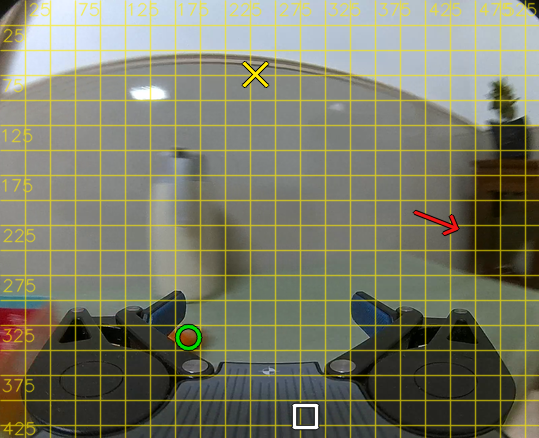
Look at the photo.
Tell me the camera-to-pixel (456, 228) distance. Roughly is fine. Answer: ~83 cm
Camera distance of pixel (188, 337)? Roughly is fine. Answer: ~26 cm
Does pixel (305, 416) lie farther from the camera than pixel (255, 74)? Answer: no
